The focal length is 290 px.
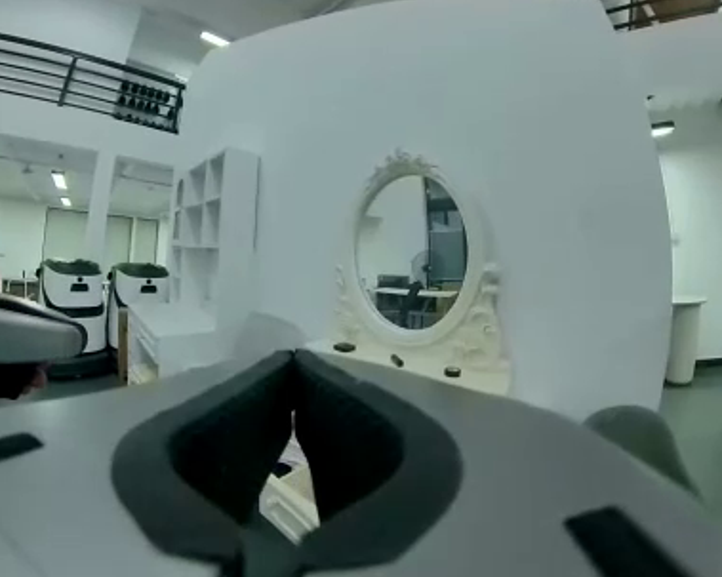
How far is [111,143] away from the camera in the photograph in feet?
7.40

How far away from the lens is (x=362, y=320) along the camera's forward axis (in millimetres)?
1174

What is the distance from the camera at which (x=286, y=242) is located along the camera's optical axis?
1.50 meters

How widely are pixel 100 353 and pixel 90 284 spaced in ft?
2.18

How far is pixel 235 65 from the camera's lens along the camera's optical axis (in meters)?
1.92

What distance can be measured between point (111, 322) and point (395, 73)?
3.12m

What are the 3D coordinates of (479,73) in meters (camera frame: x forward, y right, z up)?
(0.840, 0.467, 0.729)

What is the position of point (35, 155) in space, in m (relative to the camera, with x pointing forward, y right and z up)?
(1.923, -4.141, 1.460)

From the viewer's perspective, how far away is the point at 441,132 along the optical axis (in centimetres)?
95.3

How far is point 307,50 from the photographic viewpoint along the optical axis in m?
1.34

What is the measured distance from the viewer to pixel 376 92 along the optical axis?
3.601 ft

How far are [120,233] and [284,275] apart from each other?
19.331 ft

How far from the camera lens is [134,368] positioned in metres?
1.62

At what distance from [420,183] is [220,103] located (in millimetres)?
2244

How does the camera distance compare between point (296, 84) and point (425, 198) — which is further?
point (296, 84)

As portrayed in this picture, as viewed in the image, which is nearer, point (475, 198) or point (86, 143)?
point (475, 198)

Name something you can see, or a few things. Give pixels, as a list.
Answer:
- mirror (412, 246)

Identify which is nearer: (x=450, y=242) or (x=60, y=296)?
(x=450, y=242)
